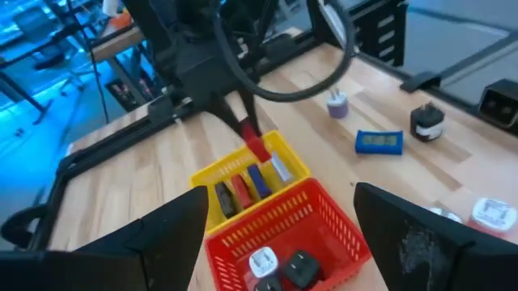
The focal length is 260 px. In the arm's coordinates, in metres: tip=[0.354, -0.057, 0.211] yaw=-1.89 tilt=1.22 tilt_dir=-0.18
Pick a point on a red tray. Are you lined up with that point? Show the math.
Red tray: at (324, 218)
Where the gripper would land if lowered straight down: below the image
Error right in the image ~ -0.008 m
Error up in the image ~ 0.120 m
Image right, in the arm's axes = (cos(yaw), sin(yaw)) = (cos(-1.89), sin(-1.89)) = (-0.314, -0.949)
Image up, in the arm's axes = (-sin(yaw), cos(yaw)) = (0.949, -0.314)
Move = error right * image right + error up * image up = -0.008 * (-0.314, -0.949) + 0.120 * (0.949, -0.314) = (0.116, -0.030) m
Target = tip + move = (0.354, -0.057) + (0.116, -0.030) = (0.470, -0.087) m
Distance to move = sqrt(0.116**2 + (-0.030)**2) = 0.120 m
Lined up (within 0.02 m)? 0.120 >= 0.02, so no
